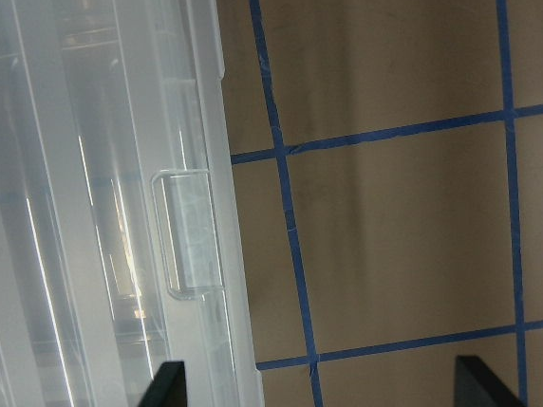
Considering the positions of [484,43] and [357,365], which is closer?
[484,43]

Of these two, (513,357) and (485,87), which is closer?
(485,87)

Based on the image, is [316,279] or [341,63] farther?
[316,279]

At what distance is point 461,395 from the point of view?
137 mm

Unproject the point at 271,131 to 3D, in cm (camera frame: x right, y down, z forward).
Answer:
(0.1, -7.2, 44.3)

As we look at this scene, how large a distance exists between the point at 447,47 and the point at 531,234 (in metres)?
0.21

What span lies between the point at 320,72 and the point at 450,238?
218 millimetres

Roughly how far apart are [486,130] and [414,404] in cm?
31.1

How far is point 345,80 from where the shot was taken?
43.3cm

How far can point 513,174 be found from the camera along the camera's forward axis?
0.45 m

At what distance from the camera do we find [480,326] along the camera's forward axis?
1.552 ft

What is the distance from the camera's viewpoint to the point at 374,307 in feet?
1.55

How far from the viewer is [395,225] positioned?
17.97 inches

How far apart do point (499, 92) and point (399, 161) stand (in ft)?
0.39

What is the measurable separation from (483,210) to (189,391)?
33.5cm

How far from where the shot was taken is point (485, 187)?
0.45 meters

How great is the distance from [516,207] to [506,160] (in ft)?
0.17

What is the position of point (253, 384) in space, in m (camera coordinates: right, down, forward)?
(-0.012, 0.123, 0.297)

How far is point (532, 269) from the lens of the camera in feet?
1.51

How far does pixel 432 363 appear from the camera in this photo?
0.48 m

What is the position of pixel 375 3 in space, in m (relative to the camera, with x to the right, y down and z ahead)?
(0.099, -0.191, 0.421)
